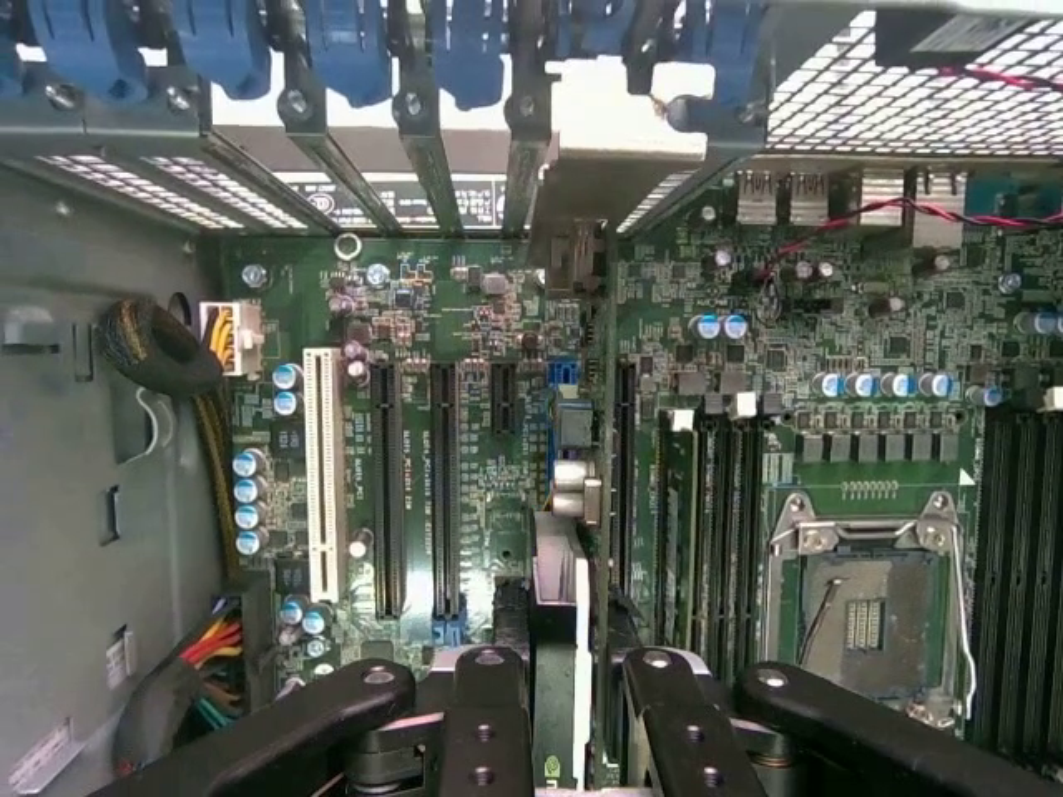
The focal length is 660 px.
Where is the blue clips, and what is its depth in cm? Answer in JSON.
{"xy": [351, 44], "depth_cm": 10.2}
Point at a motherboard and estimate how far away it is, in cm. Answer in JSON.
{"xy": [499, 332], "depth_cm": 23.1}
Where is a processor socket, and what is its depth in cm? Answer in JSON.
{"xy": [862, 615], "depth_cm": 24.6}
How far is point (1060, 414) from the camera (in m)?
0.238
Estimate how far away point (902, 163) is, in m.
0.200
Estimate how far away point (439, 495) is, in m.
0.227
